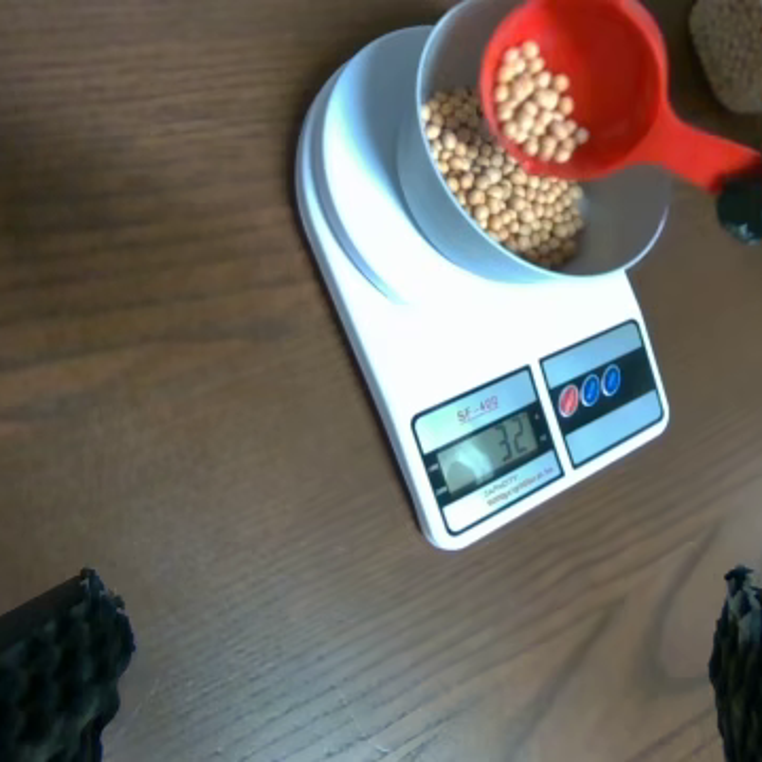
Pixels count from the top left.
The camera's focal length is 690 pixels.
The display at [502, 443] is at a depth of 31.2 cm.
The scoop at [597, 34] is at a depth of 23.6 cm.
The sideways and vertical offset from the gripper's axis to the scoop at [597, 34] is 5.9 cm to the right and 7.6 cm up.
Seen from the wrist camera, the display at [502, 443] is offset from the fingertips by 3.5 cm to the right.
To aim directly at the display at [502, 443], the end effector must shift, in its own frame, down.
